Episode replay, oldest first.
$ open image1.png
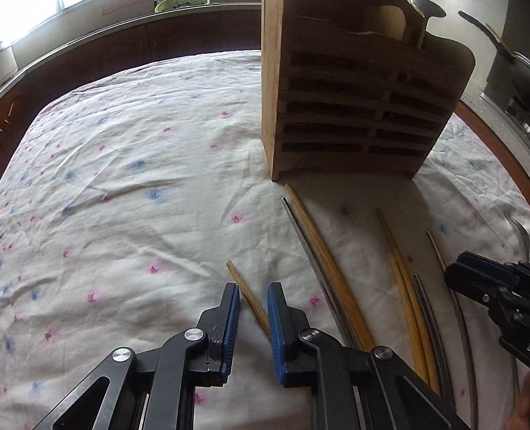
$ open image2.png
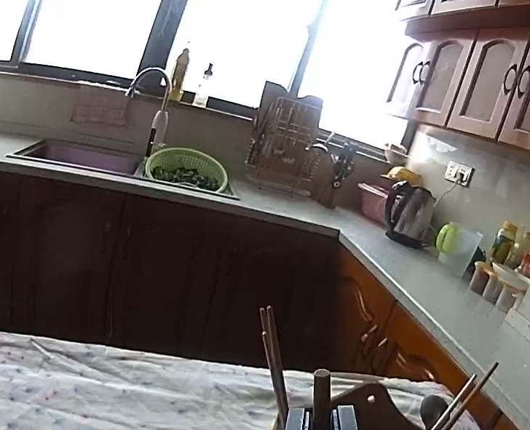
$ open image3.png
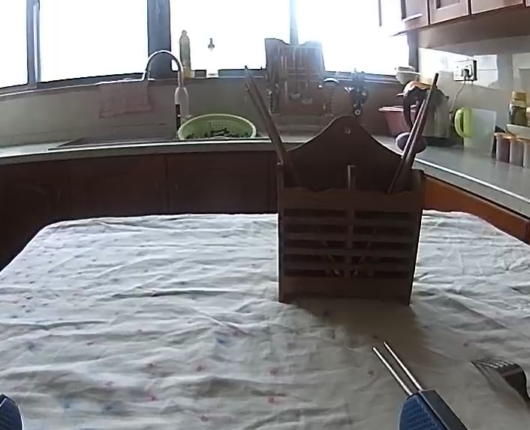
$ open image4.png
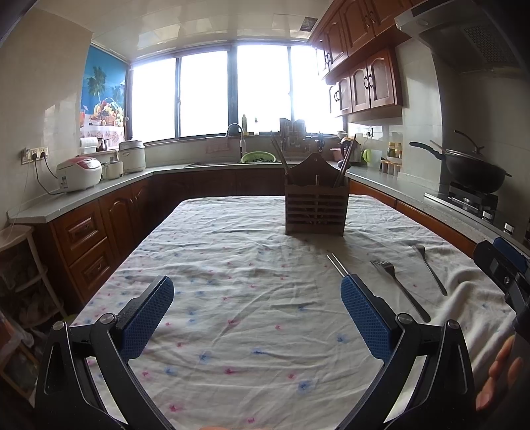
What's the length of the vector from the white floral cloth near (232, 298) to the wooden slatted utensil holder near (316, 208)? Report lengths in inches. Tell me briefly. Close to 10.8 in.
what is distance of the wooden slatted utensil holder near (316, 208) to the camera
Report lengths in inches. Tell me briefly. 17.4 in or so.
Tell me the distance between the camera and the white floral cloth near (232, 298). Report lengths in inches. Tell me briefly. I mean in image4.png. Looks like 10.6 in.
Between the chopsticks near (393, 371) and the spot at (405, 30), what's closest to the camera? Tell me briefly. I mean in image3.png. It looks like the chopsticks near (393, 371) is nearer.
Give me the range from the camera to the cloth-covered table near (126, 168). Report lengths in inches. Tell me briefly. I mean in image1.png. About 6.8 in from the camera.
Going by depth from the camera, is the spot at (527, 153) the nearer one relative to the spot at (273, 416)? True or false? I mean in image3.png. false
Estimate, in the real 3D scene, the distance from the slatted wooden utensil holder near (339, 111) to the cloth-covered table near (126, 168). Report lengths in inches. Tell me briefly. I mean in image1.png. About 6.6 in, straight-line.
